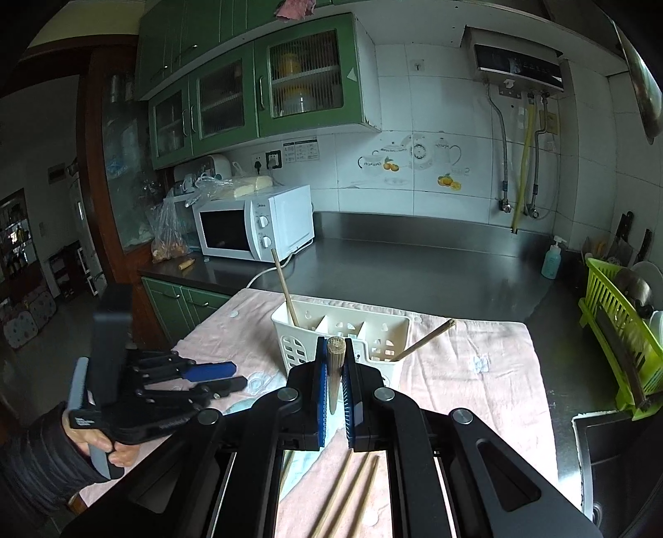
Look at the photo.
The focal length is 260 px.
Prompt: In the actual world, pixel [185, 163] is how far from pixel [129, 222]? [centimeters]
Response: 43.8 cm

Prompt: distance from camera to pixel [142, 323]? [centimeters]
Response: 111.6 cm

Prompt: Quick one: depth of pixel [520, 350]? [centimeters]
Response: 41.5 cm

